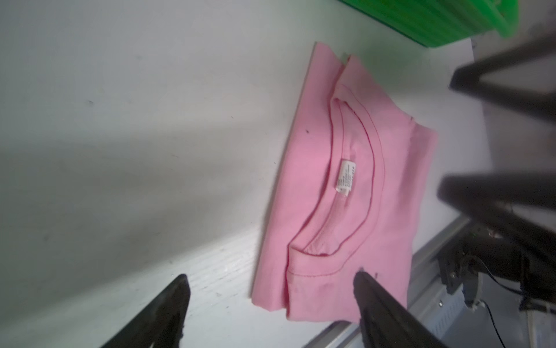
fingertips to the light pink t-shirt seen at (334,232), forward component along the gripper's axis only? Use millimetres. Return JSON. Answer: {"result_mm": 90}
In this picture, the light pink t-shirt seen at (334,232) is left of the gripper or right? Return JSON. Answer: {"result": "right"}
